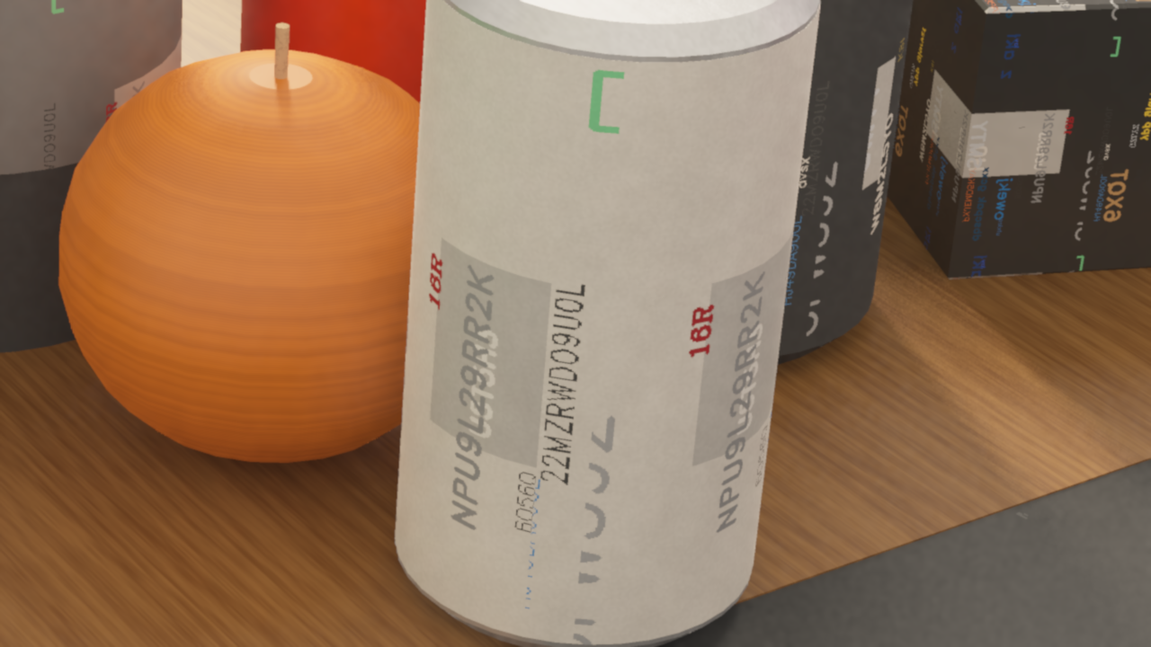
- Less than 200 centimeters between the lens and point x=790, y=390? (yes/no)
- yes
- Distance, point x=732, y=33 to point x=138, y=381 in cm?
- about 14.1 centimeters
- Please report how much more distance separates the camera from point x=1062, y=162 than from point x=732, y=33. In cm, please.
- about 18.4 centimeters
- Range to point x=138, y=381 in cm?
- about 61.1 centimeters
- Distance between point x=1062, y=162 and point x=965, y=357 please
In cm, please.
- about 5.3 centimeters
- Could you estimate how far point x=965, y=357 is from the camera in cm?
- about 69.9 centimeters
